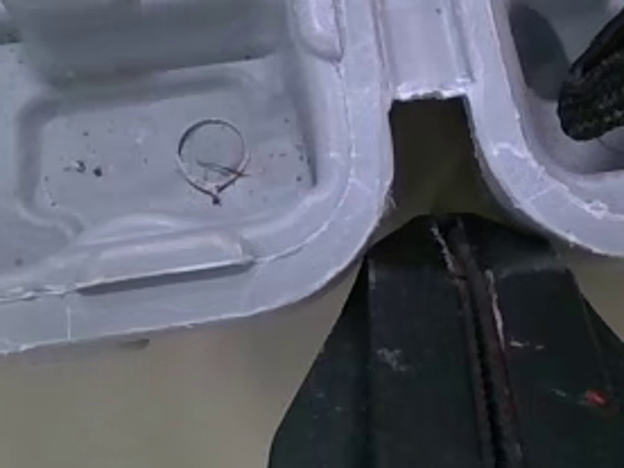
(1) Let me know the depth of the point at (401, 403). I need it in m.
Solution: 0.066 metres
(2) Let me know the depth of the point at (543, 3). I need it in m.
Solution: 0.092 metres
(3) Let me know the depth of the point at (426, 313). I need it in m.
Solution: 0.075 metres
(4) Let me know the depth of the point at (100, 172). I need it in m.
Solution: 0.103 metres
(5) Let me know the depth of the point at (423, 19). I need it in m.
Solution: 0.087 metres
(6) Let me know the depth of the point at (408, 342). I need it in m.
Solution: 0.071 metres
